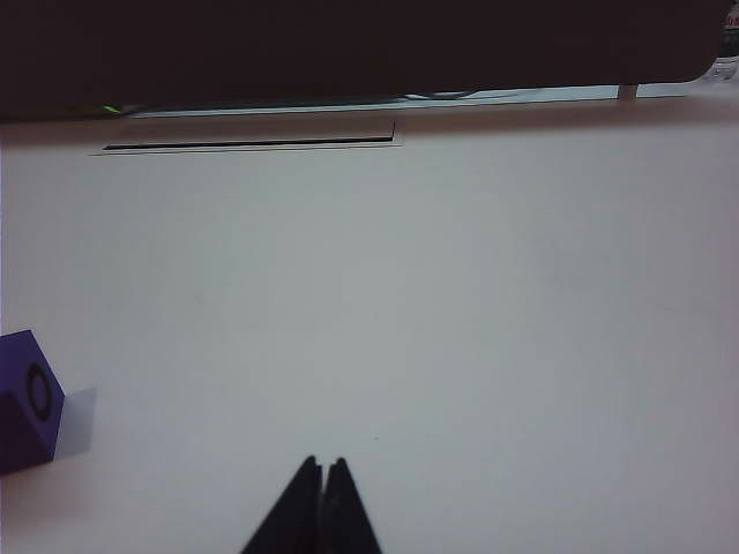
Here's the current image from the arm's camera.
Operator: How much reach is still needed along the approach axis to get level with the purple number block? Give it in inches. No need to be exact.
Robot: 5 inches.
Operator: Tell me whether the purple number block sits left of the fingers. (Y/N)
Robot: Y.
